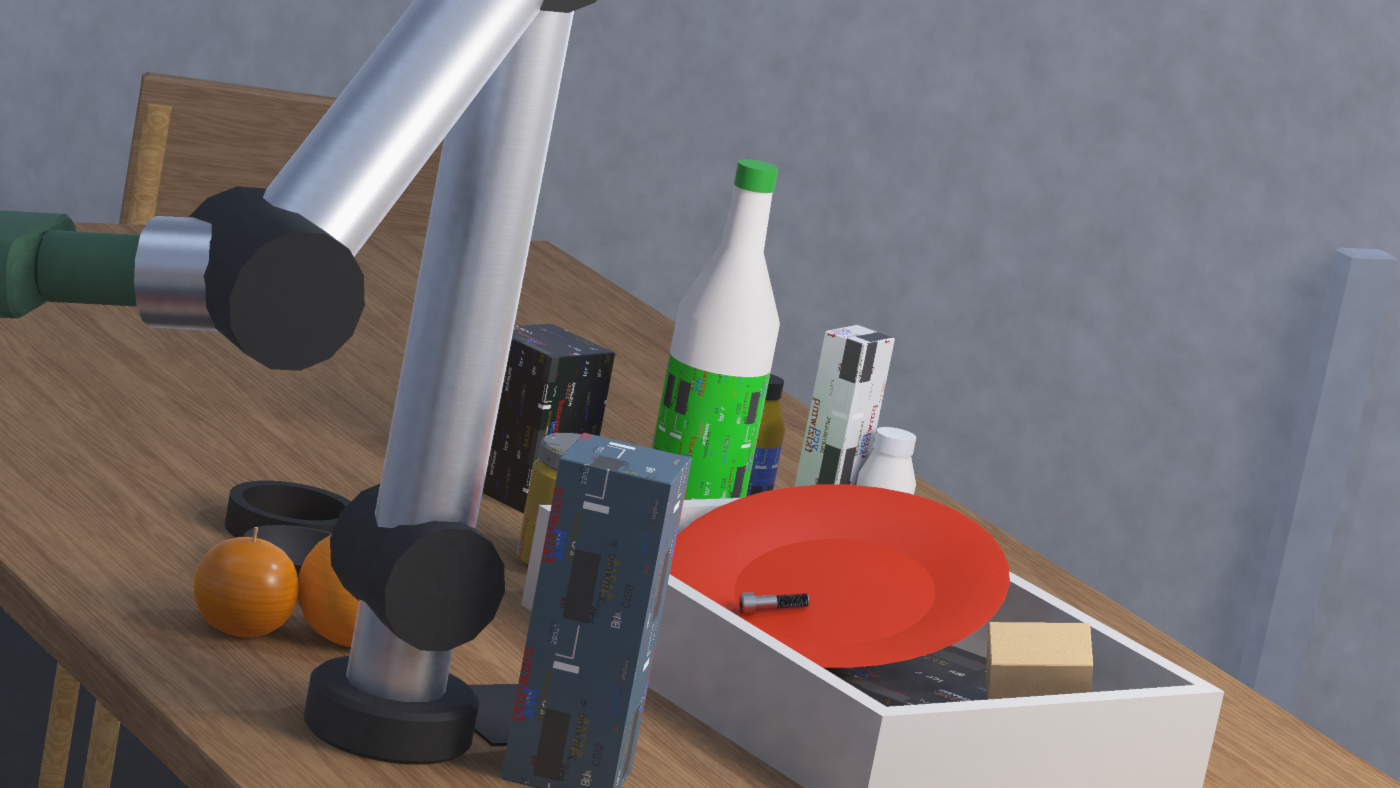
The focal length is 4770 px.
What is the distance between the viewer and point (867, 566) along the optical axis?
3.367 metres

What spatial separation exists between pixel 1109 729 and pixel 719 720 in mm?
261

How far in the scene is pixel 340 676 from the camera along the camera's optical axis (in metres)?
3.065

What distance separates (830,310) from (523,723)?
351.6 cm

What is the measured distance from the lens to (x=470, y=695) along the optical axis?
121.09 inches

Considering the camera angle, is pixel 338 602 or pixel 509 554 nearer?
pixel 338 602

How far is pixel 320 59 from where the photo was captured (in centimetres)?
694.2

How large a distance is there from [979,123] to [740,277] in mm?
2888

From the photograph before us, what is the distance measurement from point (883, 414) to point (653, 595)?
11.470 feet

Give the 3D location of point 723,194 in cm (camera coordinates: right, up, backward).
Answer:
(3.2, 27.5, -658.8)

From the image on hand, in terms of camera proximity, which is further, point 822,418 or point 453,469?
point 822,418

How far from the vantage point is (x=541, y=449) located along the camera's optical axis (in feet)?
11.308

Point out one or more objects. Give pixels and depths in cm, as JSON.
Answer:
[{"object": "bolt", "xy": [770, 602], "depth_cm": 330.9}, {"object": "box", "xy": [1038, 659], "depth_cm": 319.5}]

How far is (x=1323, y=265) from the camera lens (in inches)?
240.14

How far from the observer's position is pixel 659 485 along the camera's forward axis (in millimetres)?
2973

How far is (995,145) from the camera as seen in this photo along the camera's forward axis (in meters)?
6.342

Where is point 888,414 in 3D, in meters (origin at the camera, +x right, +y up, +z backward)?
(0.256, -0.028, -6.486)

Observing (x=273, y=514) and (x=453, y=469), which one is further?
(x=273, y=514)
